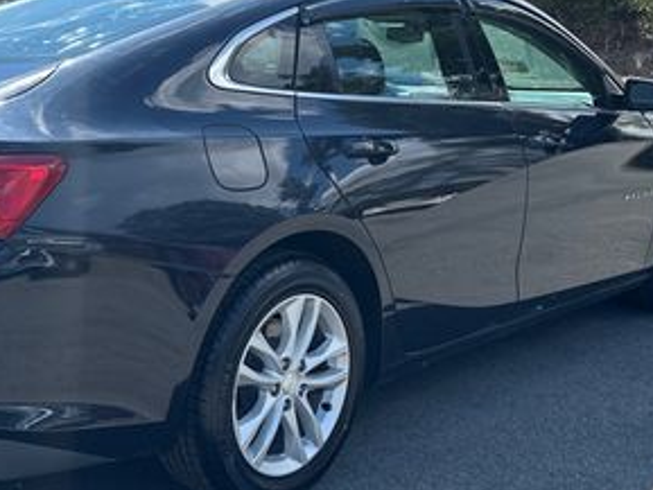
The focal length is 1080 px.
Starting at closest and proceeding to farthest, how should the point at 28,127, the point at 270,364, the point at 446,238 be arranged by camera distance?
the point at 28,127 → the point at 270,364 → the point at 446,238

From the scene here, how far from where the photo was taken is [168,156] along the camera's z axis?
8.98 ft

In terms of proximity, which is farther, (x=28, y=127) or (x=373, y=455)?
(x=373, y=455)

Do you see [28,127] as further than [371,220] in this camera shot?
No

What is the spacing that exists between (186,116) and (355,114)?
27.3 inches

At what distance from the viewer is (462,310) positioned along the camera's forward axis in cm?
386

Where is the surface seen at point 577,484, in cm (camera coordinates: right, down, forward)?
(79, 75, 351)

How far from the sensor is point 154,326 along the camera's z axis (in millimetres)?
2727

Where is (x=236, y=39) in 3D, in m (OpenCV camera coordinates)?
(-0.26, -0.60, 3.10)

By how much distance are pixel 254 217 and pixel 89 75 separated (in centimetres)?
58

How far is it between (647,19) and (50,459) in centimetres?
3028

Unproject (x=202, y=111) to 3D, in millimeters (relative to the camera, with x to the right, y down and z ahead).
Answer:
(-336, -360, 2880)

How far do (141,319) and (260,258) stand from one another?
44 centimetres

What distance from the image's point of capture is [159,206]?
106 inches

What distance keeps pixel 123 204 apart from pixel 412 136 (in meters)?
1.22

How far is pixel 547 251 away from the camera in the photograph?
14.1 ft

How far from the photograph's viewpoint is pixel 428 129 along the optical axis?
3601 mm

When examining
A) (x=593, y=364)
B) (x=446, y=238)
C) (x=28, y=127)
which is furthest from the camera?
(x=593, y=364)

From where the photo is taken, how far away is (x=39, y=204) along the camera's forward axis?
8.14ft

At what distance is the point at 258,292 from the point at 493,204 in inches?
49.3

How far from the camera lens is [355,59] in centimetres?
350

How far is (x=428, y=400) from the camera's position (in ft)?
13.7

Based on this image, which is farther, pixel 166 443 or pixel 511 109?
pixel 511 109
